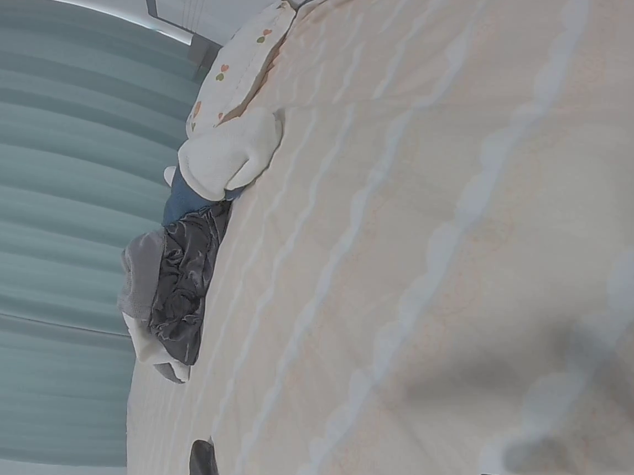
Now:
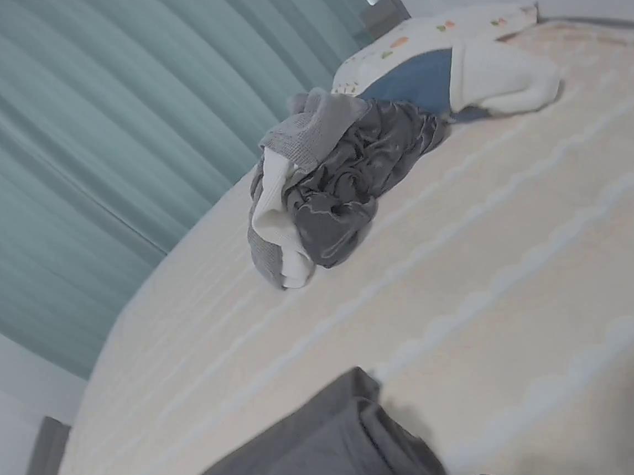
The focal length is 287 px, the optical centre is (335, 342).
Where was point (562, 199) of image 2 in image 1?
[257, 286]
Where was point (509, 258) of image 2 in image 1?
[237, 351]
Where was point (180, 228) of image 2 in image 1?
hidden
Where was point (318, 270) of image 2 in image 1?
[190, 368]
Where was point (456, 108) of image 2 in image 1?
[218, 199]
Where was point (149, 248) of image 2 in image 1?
[125, 340]
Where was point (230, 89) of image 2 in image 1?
[118, 183]
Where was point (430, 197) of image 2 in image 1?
[219, 295]
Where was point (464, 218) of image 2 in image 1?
[227, 317]
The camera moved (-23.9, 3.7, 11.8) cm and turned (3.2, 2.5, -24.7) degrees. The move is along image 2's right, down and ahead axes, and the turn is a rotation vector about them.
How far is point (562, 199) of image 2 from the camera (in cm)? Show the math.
Match in image 1: (257, 286)
Lens distortion: too large to triangulate
Depth ≈ 17.0 cm
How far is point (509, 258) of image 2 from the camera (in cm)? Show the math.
Match in image 1: (237, 351)
Lens distortion: too large to triangulate
Depth ≈ 17.9 cm
